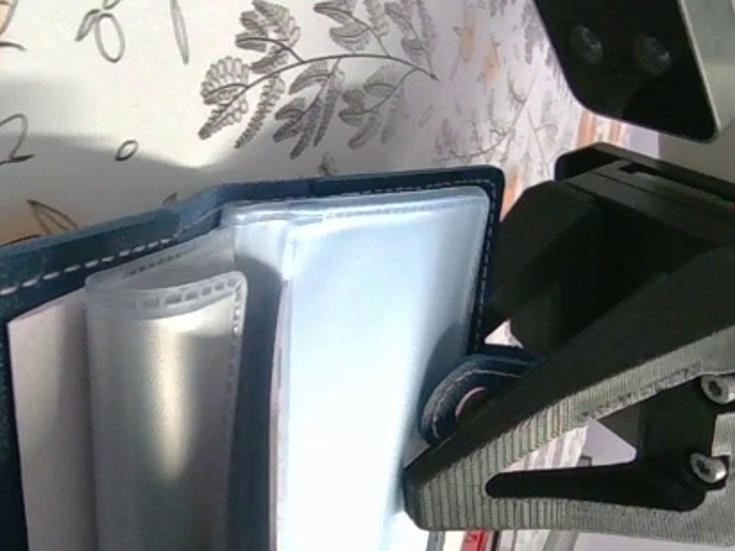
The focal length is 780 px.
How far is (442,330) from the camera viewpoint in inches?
5.95

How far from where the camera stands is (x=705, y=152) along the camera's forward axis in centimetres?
19.6

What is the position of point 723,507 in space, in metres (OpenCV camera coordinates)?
(0.075, 0.050, 0.173)

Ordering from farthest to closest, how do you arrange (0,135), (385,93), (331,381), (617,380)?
1. (385,93)
2. (617,380)
3. (331,381)
4. (0,135)

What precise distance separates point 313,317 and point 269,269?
0.045ft

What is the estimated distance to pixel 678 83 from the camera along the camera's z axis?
16.1cm

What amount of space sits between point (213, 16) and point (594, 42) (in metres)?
0.091

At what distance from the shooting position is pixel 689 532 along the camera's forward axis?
176 millimetres

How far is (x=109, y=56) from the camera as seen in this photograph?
0.300ft

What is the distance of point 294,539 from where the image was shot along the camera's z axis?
121 millimetres

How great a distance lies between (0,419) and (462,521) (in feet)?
0.359

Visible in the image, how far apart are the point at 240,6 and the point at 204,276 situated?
4.5 cm

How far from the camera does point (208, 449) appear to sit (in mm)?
93

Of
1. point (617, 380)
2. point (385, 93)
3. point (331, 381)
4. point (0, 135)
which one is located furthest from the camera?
point (385, 93)

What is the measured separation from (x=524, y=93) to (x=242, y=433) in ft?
0.780

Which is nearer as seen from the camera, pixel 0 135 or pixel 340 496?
pixel 0 135

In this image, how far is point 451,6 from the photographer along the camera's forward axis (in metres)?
0.211

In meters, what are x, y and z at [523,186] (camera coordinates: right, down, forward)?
(0.062, -0.035, 0.331)

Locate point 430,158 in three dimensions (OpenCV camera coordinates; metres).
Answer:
(0.016, -0.031, 0.212)

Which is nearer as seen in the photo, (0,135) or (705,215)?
(0,135)

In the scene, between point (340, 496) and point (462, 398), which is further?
point (462, 398)

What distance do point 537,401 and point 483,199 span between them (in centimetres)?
4.0

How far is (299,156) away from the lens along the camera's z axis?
14.2 cm
